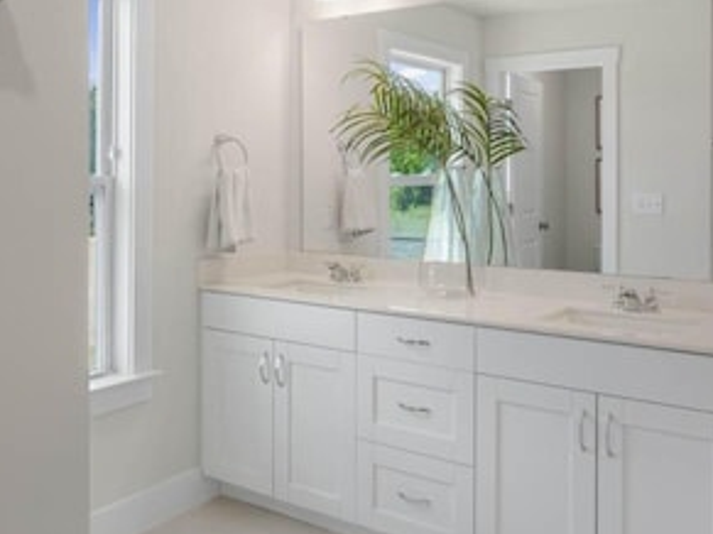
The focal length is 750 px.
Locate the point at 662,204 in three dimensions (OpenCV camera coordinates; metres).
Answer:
(1.06, -0.22, 2.57)

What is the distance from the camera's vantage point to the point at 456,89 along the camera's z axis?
2936 millimetres

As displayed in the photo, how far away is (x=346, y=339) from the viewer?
2.73m

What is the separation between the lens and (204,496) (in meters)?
3.20

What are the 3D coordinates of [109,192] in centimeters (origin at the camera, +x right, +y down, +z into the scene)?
(-94, -29, 284)

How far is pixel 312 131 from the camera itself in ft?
11.2

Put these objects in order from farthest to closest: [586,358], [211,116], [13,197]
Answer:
[211,116] → [586,358] → [13,197]

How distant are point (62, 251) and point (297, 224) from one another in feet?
8.17

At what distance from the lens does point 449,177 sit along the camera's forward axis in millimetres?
2999

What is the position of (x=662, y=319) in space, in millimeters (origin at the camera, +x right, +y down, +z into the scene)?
(1012, 167, 2483)

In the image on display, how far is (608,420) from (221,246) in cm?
166

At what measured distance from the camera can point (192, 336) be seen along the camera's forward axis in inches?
124

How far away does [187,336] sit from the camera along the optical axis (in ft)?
10.3

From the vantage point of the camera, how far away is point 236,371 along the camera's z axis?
10.0 feet

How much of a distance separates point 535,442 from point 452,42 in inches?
62.0

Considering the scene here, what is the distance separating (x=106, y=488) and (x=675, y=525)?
194 cm

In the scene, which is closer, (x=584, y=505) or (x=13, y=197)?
(x=13, y=197)

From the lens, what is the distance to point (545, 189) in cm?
281

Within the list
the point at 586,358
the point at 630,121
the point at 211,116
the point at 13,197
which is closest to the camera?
the point at 13,197

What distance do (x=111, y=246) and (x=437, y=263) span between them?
4.23 feet

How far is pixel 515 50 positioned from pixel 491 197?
575 mm

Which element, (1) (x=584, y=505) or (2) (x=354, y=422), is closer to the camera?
(1) (x=584, y=505)
